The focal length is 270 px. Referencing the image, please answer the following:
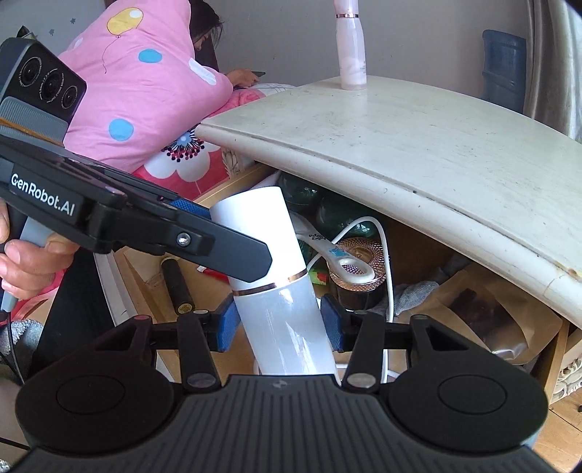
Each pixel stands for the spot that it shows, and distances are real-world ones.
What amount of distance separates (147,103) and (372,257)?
0.530 meters

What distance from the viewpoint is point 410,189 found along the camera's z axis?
6.53 inches

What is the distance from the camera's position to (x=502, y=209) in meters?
0.136

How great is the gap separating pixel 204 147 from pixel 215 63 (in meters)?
2.175

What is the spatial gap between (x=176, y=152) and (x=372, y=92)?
512mm

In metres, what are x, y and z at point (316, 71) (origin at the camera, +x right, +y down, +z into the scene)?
(0.219, -1.076, 1.502)

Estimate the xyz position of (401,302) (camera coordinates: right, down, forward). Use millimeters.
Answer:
(101, 54, 211)

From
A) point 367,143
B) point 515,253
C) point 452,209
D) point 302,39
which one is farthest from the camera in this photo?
point 302,39

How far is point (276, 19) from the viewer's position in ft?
4.626

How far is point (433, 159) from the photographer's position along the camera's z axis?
188mm

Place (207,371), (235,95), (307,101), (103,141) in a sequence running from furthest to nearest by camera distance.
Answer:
(235,95), (103,141), (307,101), (207,371)

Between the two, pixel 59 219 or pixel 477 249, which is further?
pixel 477 249

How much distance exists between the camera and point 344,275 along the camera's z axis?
7.37 inches

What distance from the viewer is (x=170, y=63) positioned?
48.7cm

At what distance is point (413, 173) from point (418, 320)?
5.07 inches

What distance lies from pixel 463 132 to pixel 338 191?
16.7cm

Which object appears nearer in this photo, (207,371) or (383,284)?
(207,371)

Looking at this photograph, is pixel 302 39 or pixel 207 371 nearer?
pixel 207 371

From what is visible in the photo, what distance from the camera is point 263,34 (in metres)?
1.584

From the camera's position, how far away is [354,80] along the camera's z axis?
364 mm

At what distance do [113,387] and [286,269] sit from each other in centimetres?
8.3

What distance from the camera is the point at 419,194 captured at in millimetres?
162

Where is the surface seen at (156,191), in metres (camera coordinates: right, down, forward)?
(-0.079, -0.030, 0.155)
